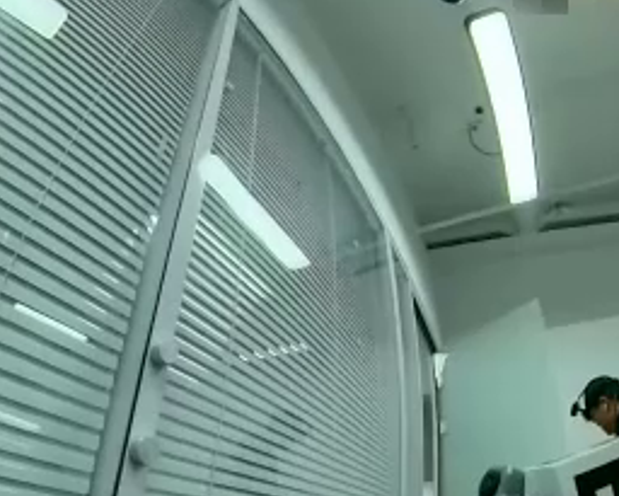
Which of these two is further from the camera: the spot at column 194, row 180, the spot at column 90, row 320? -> the spot at column 194, row 180
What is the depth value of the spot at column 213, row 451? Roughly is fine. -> 42 cm
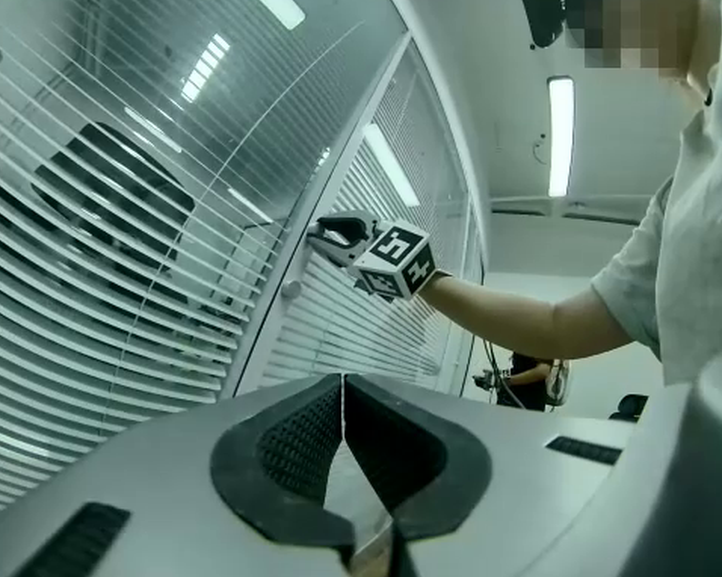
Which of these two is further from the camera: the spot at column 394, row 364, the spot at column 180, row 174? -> the spot at column 394, row 364
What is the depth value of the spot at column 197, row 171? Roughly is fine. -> 24 cm
